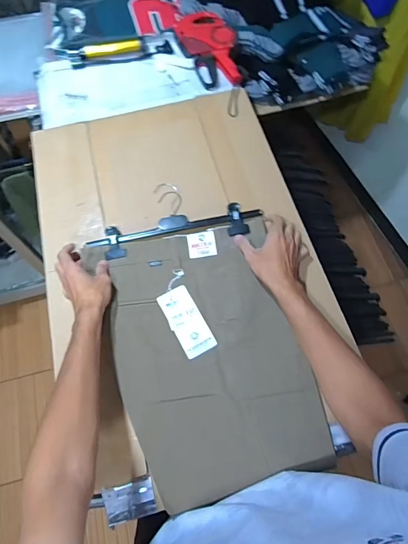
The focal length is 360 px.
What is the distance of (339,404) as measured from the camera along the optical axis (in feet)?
1.589

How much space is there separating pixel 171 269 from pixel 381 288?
1.368 metres

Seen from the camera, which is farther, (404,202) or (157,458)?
(404,202)

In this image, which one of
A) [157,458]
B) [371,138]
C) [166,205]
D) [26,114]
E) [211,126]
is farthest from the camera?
[371,138]

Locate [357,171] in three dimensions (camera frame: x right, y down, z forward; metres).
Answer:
(0.783, -0.510, 1.833)

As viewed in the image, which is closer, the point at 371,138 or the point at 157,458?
the point at 157,458

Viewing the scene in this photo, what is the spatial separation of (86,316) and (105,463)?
0.742ft

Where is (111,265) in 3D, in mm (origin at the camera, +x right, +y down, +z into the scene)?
(-173, -12, 676)

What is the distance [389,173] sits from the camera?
175.8 cm

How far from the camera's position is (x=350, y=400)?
0.474 metres

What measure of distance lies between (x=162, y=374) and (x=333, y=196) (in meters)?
1.733

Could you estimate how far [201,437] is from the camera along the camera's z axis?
0.564m

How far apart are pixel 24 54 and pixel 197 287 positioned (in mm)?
1006

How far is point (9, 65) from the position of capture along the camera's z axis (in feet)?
3.470

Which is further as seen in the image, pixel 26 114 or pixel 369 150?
pixel 369 150

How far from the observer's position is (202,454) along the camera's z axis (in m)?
0.555

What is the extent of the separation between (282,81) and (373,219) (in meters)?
1.028

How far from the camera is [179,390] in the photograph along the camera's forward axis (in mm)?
585

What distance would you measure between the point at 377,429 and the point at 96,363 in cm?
38.4

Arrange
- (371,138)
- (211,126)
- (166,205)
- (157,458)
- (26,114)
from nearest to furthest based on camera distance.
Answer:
(157,458) → (166,205) → (211,126) → (26,114) → (371,138)

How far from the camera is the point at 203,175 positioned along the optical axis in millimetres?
759

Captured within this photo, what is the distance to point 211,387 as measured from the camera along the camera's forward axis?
0.585 meters

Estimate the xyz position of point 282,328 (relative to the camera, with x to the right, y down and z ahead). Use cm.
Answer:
(13.5, 9.8, 61.7)
